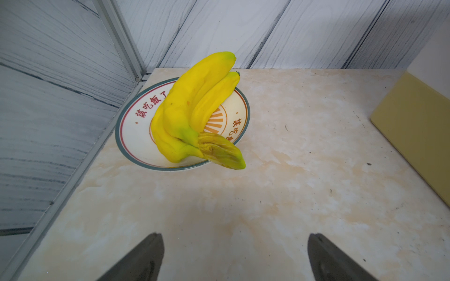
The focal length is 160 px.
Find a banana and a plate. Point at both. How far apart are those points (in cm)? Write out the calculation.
Banana: at (219, 93), depth ≈ 24.3 cm
Plate: at (227, 123), depth ≈ 24.7 cm
Difference across the image ≈ 4.5 cm
Depth difference = 24.7 - 24.3 = 0.4 cm
Total distance = sqrt(difference across the image^2 + depth difference^2) = sqrt(4.5^2 + 0.4^2) = 4.5 cm
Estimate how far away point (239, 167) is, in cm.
15.9
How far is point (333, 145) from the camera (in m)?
0.23
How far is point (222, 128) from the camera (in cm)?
24.2
